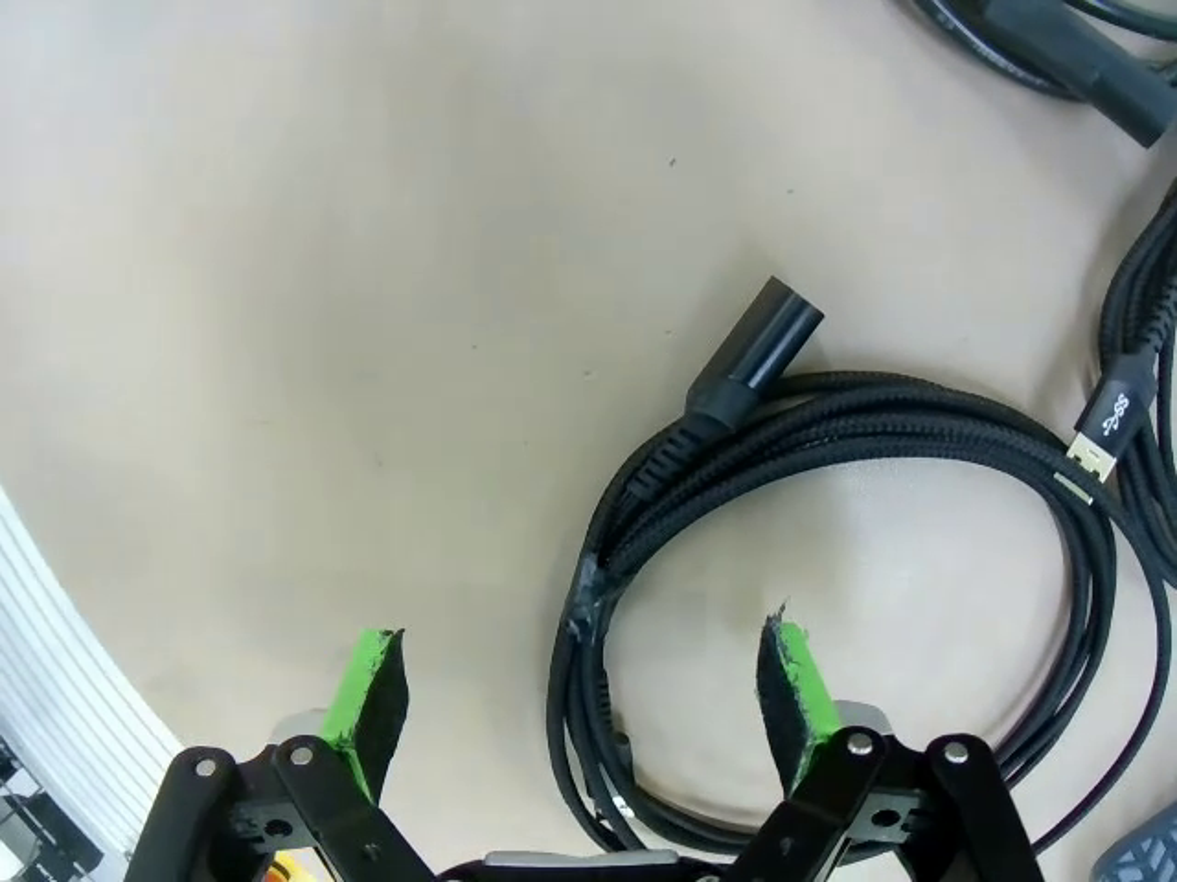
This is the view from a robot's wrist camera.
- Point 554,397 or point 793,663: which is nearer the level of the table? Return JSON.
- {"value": "point 554,397"}
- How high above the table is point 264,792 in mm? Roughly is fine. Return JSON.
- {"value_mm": 86}
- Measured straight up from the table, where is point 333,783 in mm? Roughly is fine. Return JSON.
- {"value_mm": 84}
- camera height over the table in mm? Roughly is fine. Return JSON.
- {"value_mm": 146}
